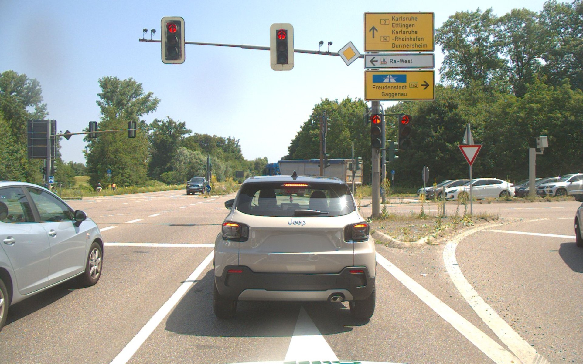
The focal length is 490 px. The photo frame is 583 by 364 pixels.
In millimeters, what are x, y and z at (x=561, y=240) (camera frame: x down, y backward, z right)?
(1493, -12542, 6798)

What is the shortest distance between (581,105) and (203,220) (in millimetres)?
44433

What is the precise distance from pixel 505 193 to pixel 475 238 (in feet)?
56.6

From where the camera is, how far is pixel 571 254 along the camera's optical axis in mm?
10308

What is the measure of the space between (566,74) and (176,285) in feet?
222

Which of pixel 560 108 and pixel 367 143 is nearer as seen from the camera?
pixel 560 108

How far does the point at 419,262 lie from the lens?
914 cm

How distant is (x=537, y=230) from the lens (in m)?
14.4

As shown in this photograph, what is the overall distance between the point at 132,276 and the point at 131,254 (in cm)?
217

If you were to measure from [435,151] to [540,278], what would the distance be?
48349mm

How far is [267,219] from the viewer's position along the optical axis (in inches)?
194

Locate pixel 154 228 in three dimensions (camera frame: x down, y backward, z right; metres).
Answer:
(1.42, -14.87, -4.31)

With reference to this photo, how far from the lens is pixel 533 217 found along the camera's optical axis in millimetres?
18499

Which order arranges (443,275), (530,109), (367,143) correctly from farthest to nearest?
(367,143), (530,109), (443,275)

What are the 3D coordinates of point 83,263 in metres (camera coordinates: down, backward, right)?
(1.06, -6.43, -2.79)

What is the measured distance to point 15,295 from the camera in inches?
190

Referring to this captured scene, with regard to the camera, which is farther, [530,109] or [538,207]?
[530,109]

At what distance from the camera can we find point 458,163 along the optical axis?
53.8 metres

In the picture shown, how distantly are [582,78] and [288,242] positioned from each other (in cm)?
6139

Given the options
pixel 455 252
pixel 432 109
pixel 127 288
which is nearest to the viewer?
pixel 127 288

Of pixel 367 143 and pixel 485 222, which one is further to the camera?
pixel 367 143

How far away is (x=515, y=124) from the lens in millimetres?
50527

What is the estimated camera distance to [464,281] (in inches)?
295
